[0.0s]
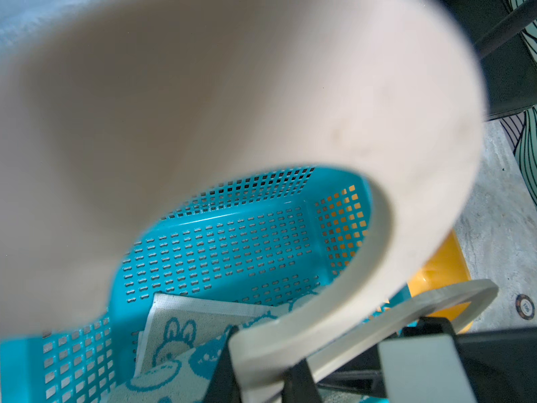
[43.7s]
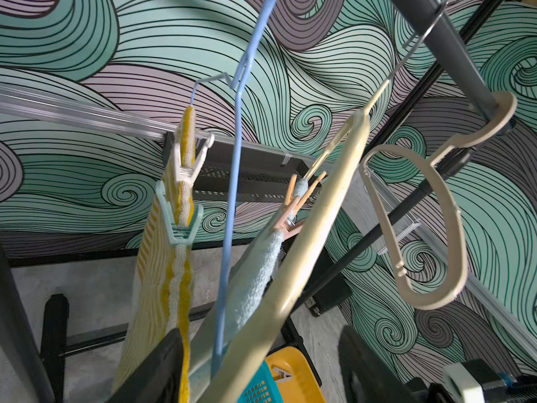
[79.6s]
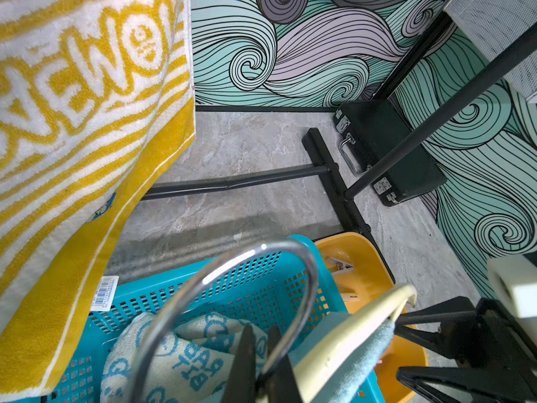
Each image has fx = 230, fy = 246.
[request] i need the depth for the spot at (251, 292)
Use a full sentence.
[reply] The spot at (251, 292) has a depth from the camera of 0.383 m.
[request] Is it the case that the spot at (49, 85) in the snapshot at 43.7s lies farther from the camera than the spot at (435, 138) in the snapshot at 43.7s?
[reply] no
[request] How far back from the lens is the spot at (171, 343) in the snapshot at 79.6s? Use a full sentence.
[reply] The camera depth at the spot at (171, 343) in the snapshot at 79.6s is 0.269 m.
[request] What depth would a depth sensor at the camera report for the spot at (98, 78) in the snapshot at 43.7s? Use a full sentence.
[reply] The spot at (98, 78) in the snapshot at 43.7s is at a depth of 0.381 m.
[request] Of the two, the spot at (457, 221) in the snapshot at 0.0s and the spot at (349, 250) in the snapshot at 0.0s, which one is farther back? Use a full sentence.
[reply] Of the spot at (457, 221) in the snapshot at 0.0s and the spot at (349, 250) in the snapshot at 0.0s, the one sitting further away is the spot at (457, 221) in the snapshot at 0.0s.
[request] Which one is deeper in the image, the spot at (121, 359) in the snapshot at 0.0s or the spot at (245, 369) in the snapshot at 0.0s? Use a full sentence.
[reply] Measured from the camera, the farther of the spot at (245, 369) in the snapshot at 0.0s and the spot at (121, 359) in the snapshot at 0.0s is the spot at (121, 359) in the snapshot at 0.0s.
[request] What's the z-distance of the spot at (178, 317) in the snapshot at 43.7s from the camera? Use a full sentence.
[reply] The spot at (178, 317) in the snapshot at 43.7s appears at a camera distance of 0.136 m.
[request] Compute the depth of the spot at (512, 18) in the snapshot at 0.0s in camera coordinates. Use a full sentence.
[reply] The depth of the spot at (512, 18) in the snapshot at 0.0s is 0.263 m.
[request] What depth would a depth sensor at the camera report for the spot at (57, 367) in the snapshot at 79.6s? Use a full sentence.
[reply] In camera coordinates, the spot at (57, 367) in the snapshot at 79.6s has a depth of 0.195 m.
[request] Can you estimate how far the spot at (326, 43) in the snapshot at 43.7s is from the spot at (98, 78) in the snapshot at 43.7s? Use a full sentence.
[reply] Measured in 3D, the distance from the spot at (98, 78) in the snapshot at 43.7s to the spot at (326, 43) in the snapshot at 43.7s is 0.463 m.
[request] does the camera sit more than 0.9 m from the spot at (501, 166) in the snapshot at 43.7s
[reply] no
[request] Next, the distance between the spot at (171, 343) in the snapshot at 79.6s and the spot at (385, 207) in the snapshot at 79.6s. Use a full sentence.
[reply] The distance from the spot at (171, 343) in the snapshot at 79.6s to the spot at (385, 207) in the snapshot at 79.6s is 0.553 m.
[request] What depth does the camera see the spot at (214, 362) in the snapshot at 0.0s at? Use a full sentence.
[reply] The spot at (214, 362) in the snapshot at 0.0s lies at roughly 0.213 m from the camera.
